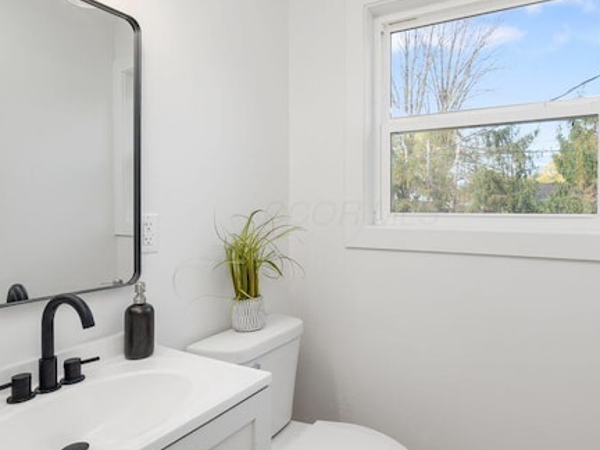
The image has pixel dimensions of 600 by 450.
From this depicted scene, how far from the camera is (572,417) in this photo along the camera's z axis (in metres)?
1.30

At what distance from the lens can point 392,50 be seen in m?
1.74

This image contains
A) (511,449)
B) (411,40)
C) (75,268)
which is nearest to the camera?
(75,268)

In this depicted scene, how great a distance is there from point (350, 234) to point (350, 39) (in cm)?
81

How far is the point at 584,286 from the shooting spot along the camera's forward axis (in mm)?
1264

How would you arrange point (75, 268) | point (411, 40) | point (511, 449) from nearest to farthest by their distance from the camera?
1. point (75, 268)
2. point (511, 449)
3. point (411, 40)

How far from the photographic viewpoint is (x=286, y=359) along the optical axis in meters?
1.58

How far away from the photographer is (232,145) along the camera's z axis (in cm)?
161

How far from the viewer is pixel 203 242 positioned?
152 centimetres

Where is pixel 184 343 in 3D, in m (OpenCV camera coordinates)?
(-0.38, 0.40, 1.46)

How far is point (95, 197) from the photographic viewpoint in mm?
1236

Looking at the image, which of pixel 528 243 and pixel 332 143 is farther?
pixel 332 143

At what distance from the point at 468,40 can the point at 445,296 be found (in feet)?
3.34

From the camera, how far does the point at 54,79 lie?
45.0 inches

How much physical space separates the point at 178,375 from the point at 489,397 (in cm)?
107

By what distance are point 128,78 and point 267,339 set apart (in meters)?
0.94

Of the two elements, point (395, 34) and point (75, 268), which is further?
point (395, 34)

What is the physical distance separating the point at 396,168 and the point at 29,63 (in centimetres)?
126

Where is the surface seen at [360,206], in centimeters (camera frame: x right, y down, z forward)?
(26, -8, 170)

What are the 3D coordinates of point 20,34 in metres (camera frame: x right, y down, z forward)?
(-0.67, -0.46, 1.07)

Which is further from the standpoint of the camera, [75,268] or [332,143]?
[332,143]

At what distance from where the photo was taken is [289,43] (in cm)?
187

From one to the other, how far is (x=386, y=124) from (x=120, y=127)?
1018mm
